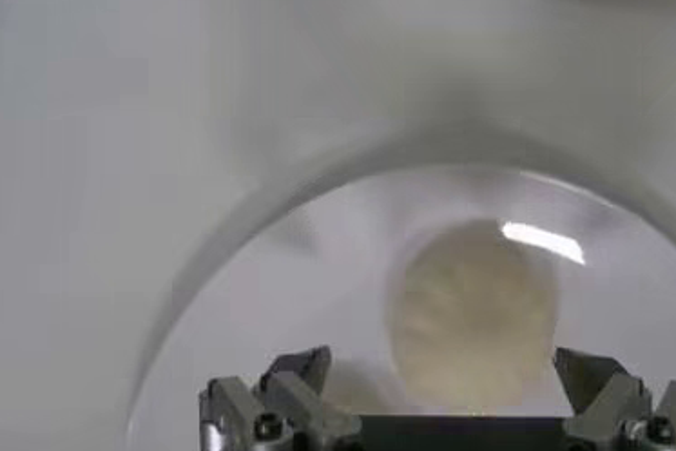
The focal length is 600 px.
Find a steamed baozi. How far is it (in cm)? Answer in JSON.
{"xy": [473, 317], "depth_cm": 29.8}
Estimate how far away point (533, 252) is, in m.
0.30
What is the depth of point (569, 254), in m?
0.30
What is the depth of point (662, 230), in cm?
31.9
